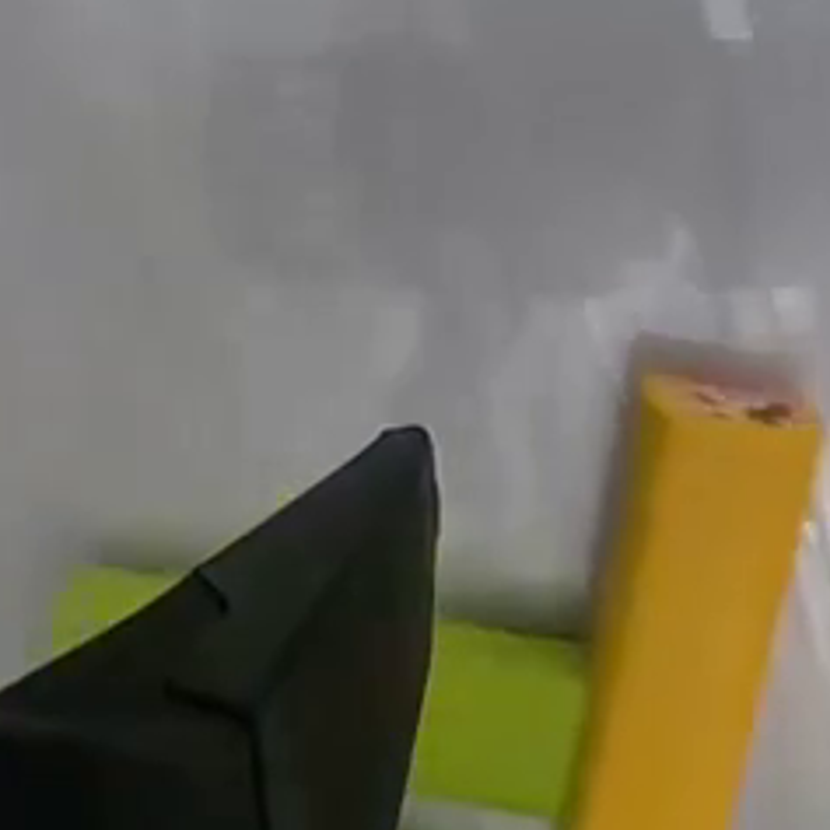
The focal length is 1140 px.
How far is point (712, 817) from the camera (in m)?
0.170
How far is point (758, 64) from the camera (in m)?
0.154
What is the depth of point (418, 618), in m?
0.094
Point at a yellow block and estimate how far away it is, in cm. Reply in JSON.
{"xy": [726, 443], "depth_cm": 15.3}
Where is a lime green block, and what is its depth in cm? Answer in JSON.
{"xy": [502, 716], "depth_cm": 16.6}
